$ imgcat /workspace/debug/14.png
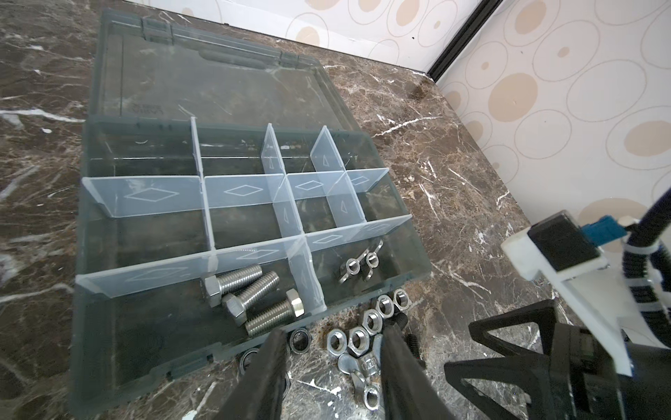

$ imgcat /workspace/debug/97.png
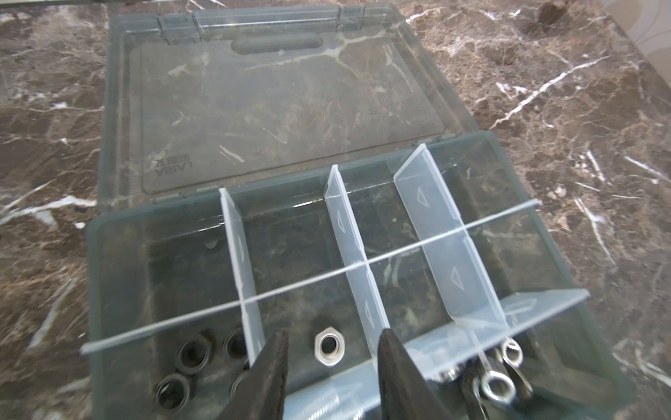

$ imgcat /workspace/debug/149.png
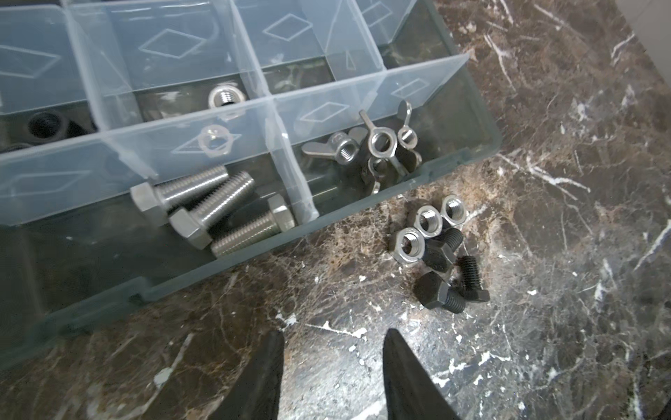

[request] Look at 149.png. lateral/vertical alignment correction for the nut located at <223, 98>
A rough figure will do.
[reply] 7 cm left and 8 cm up, roughly.
